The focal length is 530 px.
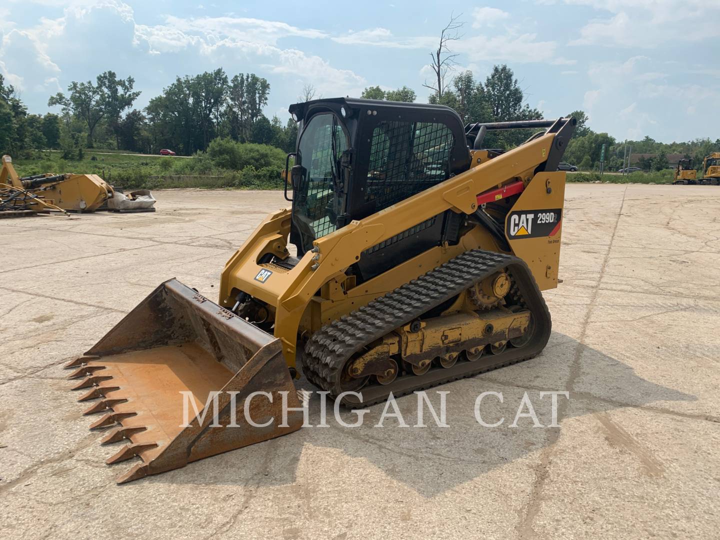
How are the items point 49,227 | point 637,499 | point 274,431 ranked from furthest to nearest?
point 49,227 > point 274,431 > point 637,499

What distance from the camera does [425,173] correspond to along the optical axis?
454cm

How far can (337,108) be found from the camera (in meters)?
4.20

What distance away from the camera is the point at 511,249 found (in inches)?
198

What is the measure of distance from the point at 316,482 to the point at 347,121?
261cm

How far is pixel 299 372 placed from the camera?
446 cm

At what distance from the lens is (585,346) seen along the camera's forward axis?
5.20 m

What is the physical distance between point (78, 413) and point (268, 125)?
72315mm

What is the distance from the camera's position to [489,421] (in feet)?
12.0

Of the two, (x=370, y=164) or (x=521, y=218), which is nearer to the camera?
(x=370, y=164)

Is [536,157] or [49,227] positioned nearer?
[536,157]

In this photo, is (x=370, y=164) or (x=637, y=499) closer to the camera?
(x=637, y=499)

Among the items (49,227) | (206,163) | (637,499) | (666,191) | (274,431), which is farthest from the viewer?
(206,163)

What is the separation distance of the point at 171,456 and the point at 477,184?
316cm

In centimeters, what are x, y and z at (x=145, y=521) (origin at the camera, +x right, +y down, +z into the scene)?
(-105, 123, 260)

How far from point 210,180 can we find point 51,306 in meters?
23.2

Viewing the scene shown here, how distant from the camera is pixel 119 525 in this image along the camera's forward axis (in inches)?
101

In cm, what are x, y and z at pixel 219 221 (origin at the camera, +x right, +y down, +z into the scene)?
(-382, -131, 1441)

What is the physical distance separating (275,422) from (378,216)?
65.7 inches

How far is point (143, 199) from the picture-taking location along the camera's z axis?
54.9ft

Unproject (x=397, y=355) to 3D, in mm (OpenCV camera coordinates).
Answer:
(285, 652, 4062)

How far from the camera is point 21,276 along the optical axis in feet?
25.2

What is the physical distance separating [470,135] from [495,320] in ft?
8.99
